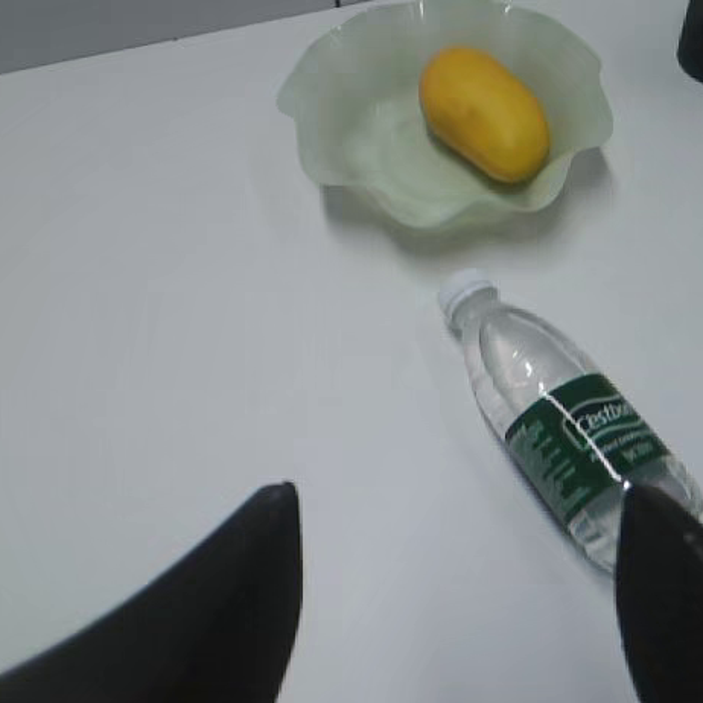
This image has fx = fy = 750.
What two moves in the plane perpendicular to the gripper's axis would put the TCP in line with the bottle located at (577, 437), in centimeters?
6.0 cm right, then 9.4 cm down
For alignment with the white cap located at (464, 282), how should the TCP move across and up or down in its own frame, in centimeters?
0.9 cm right, then 4.7 cm down
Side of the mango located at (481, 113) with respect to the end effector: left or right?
right
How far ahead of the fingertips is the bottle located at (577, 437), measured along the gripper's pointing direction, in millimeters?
205 mm
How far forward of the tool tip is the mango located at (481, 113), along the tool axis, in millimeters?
388 mm
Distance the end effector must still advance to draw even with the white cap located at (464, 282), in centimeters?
29.6 cm
